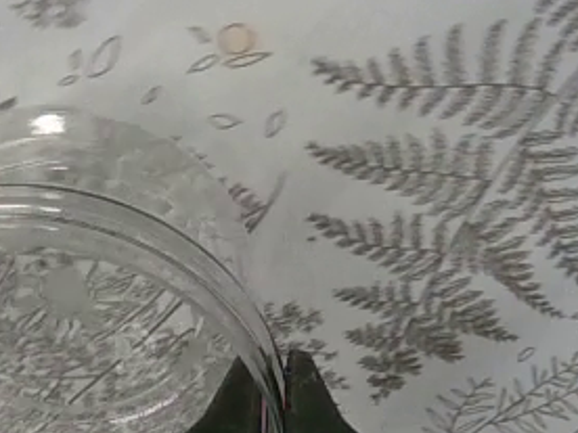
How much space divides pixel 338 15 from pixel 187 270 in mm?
75

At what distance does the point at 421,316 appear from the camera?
0.692 ft

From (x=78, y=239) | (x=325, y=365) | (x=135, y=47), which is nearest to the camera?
(x=78, y=239)

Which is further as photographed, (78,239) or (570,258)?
(570,258)

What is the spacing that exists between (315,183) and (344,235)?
15mm

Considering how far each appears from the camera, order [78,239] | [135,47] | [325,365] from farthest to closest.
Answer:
[325,365] > [135,47] > [78,239]

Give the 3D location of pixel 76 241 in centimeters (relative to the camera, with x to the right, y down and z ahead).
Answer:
(-3.9, 0.5, 15.2)

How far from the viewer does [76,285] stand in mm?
214

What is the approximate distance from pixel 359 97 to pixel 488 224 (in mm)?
45

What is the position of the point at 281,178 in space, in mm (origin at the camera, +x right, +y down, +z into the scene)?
(-2, -9, 203)

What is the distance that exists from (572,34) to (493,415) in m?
0.099

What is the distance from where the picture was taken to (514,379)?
0.215 metres

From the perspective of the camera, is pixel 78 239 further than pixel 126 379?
No

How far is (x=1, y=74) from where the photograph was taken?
0.654 ft

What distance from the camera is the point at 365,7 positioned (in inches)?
7.51

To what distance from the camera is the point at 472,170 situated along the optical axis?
20.0 centimetres

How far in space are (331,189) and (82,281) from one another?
0.069 m

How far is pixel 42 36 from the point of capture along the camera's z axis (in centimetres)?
19.6

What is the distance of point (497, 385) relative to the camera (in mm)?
215

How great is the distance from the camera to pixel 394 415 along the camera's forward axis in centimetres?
21.9

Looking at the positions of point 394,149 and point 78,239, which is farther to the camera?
point 394,149

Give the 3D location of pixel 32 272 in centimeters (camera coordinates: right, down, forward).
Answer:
(-6.7, 1.5, 21.3)
